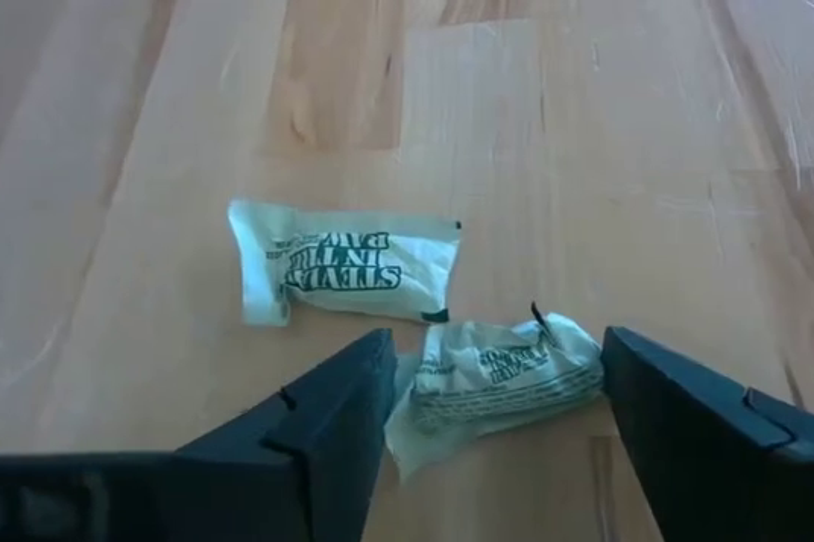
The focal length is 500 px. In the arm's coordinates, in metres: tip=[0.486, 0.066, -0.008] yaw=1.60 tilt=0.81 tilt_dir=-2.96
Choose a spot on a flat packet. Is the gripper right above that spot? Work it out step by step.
Flat packet: at (345, 261)
Spot straight below the gripper: (510, 358)
Error right in the picture ≈ -0.036 m
Error up in the picture ≈ 0.021 m
Picture right, in the arm's axes = (cos(yaw), sin(yaw)) = (cos(1.60), sin(1.60)) = (-0.029, 1.000)
Picture up, in the arm's axes = (-sin(yaw), cos(yaw)) = (-1.000, -0.029)
Move = error right · picture right + error up · picture up = -0.036 · (-0.029, 1.000) + 0.021 · (-1.000, -0.029) = (-0.020, -0.037) m
Target = tip + move = (0.486, 0.066) + (-0.020, -0.037) = (0.466, 0.029) m
Distance to move = √((-0.020)² + (-0.037)²) = 0.042 m
Lined up (within 0.02 m)? 0.042 ≥ 0.02, so no
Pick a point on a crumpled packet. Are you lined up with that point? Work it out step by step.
Crumpled packet: at (497, 372)
Spot straight below the gripper: (510, 358)
Error right in the picture ≈ -0.002 m
Error up in the picture ≈ -0.005 m
Picture right, in the arm's axes = (cos(yaw), sin(yaw)) = (cos(1.60), sin(1.60)) = (-0.029, 1.000)
Picture up, in the arm's axes = (-sin(yaw), cos(yaw)) = (-1.000, -0.029)
Move = error right · picture right + error up · picture up = -0.002 · (-0.029, 1.000) + (-0.005) · (-1.000, -0.029) = (0.005, -0.002) m
Target = tip + move = (0.486, 0.066) + (0.005, -0.002) = (0.491, 0.064) m
Distance to move = √(0.005² + (-0.002)²) = 0.005 m
Lined up (within 0.02 m)? 0.005 < 0.02, so yes
